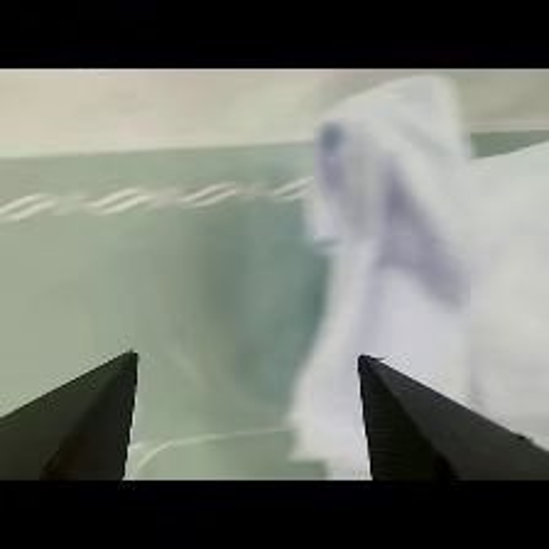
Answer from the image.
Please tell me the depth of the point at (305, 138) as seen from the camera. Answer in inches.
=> Somewhere near 9.2 in.
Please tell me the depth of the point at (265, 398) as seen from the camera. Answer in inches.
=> Somewhere near 10.7 in.
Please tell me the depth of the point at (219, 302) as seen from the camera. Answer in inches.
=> Somewhere near 9.9 in.
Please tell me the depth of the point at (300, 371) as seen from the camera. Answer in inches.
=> Somewhere near 10.6 in.
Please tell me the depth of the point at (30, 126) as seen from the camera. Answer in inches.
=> Somewhere near 8.2 in.
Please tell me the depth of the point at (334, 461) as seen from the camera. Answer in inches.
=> Somewhere near 11.3 in.
